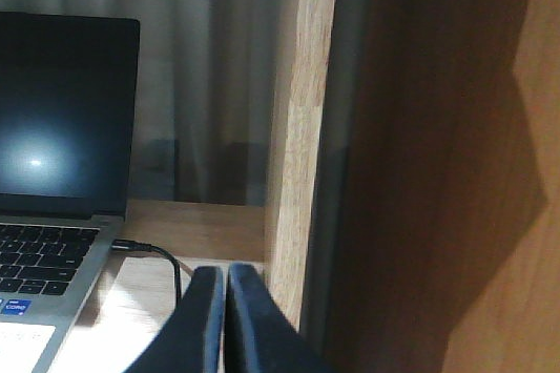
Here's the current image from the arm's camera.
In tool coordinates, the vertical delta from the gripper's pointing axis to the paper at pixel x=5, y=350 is seventeen centimetres down.
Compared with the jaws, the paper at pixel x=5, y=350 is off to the left.
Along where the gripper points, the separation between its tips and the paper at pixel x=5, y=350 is nineteen centimetres.
